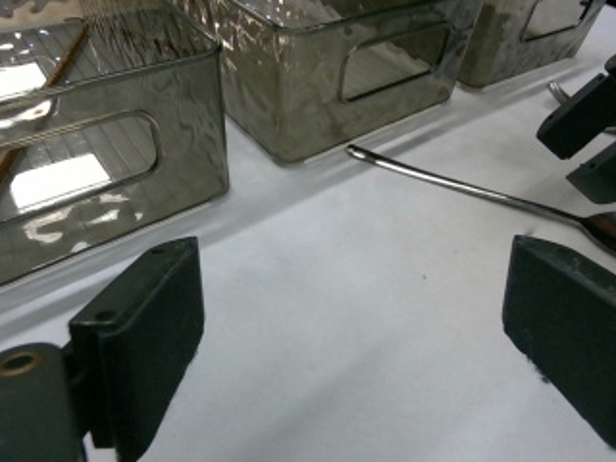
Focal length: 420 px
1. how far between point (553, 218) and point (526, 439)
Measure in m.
~0.126 metres.
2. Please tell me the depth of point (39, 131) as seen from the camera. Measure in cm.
~14.3 centimetres.
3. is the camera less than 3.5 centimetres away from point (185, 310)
No.
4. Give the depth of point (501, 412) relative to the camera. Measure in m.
~0.148 metres.
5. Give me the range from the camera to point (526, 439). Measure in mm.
~142 millimetres.
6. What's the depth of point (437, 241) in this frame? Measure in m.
~0.206 metres.
